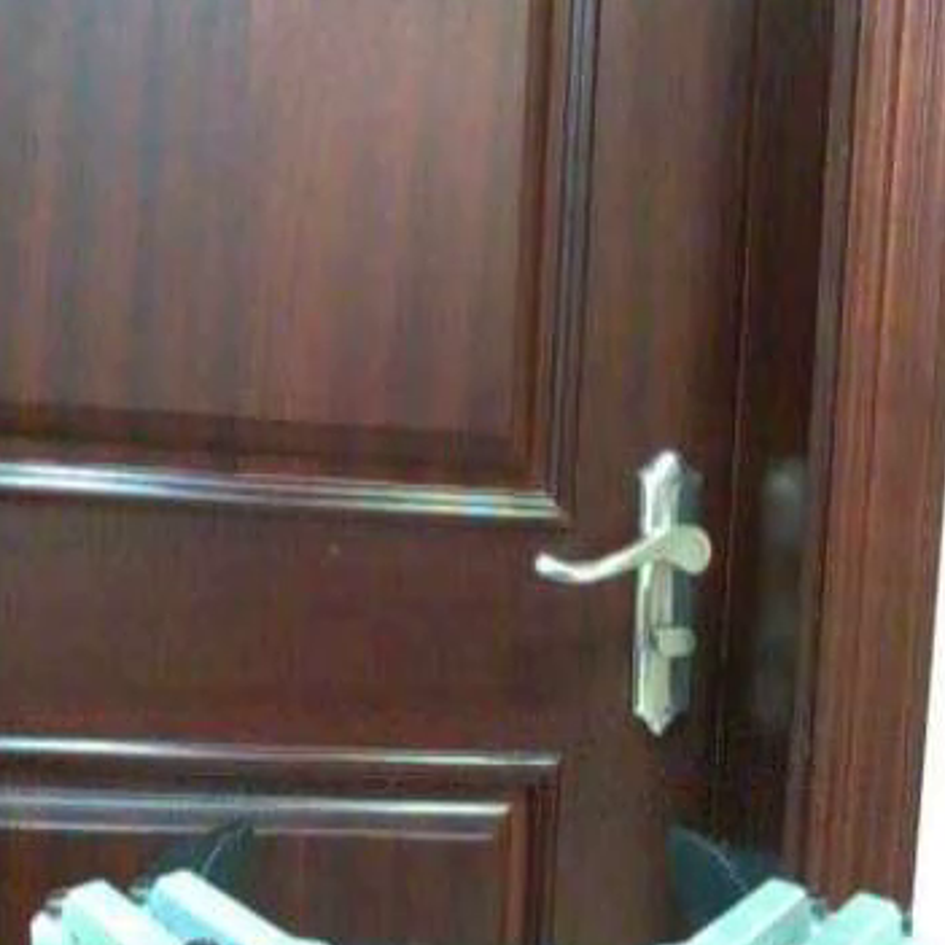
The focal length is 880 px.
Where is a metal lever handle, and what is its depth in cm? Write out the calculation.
Pixel: (685, 547)
Edges: (534, 564), (711, 547)
Size in pixels = sqrt((711 - 534)**2 + (564 - 547)**2) = 178 px
Actual size ~ 12.1 cm
Distance = focal length * actual size / size in pixels = 880 * 12.1 / 178 = 59.8 cm
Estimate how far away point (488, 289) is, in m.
0.630
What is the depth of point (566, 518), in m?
0.641
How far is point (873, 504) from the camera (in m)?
0.533
